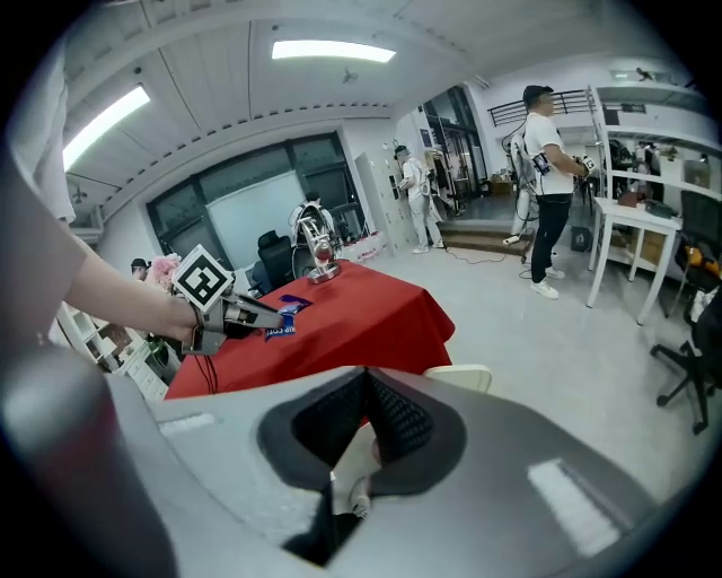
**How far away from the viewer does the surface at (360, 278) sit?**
Estimated at 576 mm.

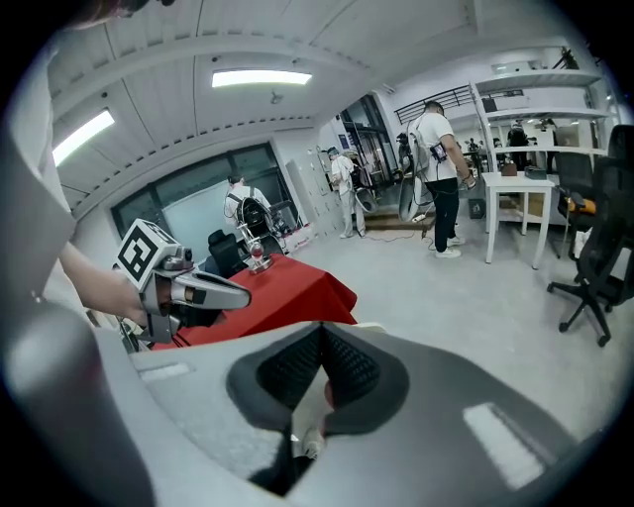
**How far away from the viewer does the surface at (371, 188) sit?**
Estimated at 4225 mm.

